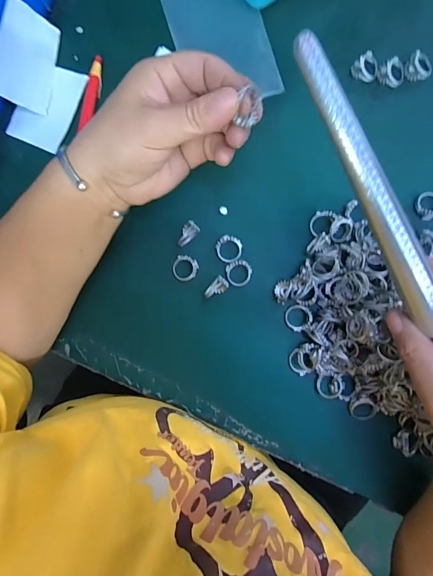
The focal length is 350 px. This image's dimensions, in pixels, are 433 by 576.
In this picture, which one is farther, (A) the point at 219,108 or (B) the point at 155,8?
(B) the point at 155,8

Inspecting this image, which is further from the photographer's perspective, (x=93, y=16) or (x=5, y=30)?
(x=93, y=16)

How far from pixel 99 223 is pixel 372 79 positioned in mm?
263

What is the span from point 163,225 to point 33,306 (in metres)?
0.118

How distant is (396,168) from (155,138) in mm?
223

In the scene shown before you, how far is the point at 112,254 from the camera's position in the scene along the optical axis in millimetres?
301

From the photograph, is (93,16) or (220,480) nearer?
(220,480)

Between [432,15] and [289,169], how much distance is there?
190 mm

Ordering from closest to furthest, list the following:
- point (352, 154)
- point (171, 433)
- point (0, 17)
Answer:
point (352, 154) → point (171, 433) → point (0, 17)

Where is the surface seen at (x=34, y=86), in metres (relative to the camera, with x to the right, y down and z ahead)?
(-0.154, -0.171, 0.299)

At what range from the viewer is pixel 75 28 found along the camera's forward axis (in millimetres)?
310

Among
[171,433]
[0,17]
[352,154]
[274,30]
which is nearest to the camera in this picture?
[352,154]

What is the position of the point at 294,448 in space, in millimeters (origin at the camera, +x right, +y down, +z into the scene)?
(68, 139, 307)

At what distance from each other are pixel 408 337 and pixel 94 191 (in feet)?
0.719

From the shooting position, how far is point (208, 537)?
200 mm

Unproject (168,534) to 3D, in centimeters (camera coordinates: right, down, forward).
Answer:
(-2.4, 12.5, 17.9)

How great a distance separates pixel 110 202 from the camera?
0.243 metres

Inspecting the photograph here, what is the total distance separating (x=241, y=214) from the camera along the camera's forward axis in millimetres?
310

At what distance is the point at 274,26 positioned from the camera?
30.7cm

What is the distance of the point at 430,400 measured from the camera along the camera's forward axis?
0.204 metres

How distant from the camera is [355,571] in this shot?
220 mm

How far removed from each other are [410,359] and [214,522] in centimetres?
15.3

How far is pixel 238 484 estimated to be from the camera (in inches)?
9.41
